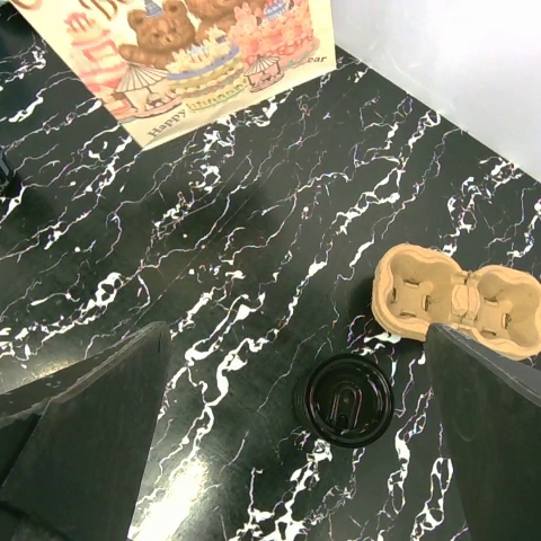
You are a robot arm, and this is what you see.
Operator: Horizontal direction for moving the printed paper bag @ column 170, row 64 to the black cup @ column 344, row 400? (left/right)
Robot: right
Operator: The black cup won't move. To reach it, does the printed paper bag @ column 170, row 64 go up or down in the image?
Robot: down
